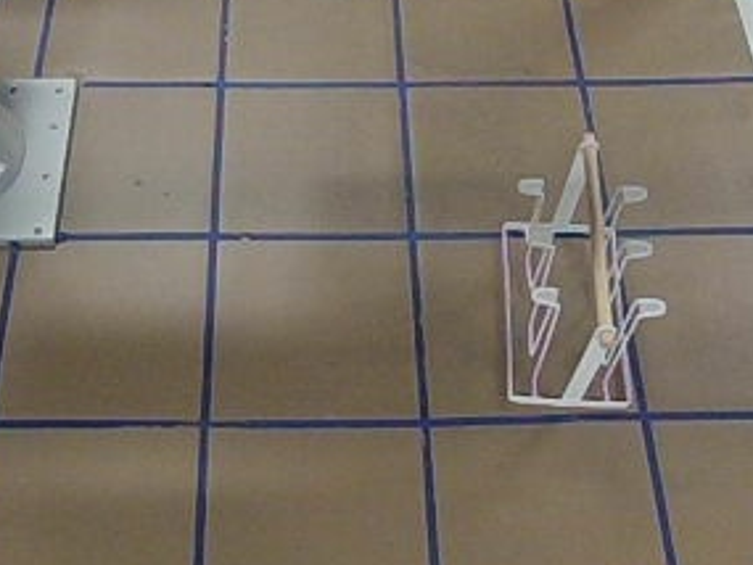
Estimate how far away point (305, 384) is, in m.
1.08
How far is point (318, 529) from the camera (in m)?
1.00
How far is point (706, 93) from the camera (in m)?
1.28
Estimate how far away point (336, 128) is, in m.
1.26
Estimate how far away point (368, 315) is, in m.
1.12
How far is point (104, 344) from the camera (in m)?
1.11
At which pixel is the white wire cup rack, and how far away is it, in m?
(569, 320), 1.118 m
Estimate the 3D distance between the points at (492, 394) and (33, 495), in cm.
50.6
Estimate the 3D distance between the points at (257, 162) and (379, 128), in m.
0.17
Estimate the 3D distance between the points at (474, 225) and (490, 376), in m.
0.20
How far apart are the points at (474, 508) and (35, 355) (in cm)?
51.4
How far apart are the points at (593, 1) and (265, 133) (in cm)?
50.9
